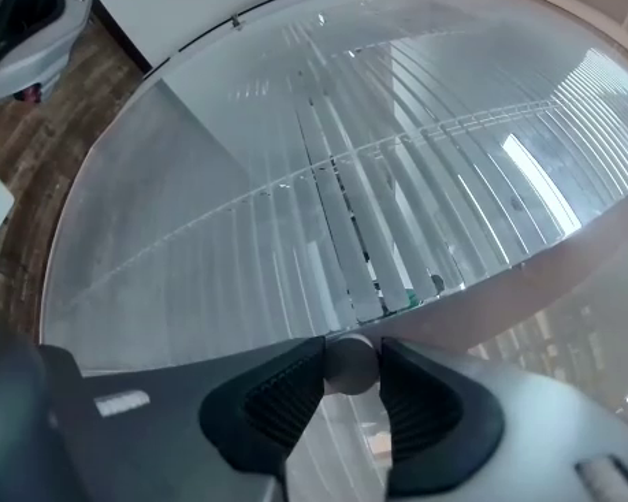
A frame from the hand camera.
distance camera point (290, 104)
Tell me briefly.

Close to 25.6 centimeters.

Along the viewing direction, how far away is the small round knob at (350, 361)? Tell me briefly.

9.8 centimeters, roughly.

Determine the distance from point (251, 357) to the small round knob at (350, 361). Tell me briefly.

Roughly 5.0 centimeters in a straight line.

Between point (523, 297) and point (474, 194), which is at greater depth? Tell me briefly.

Point (474, 194), by depth.

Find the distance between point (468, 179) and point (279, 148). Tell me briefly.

~20.7 centimeters

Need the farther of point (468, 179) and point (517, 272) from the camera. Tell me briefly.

Probably point (468, 179).

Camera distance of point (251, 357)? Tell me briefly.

Around 7.7 centimeters.

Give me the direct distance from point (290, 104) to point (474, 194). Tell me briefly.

Close to 26.2 centimeters.

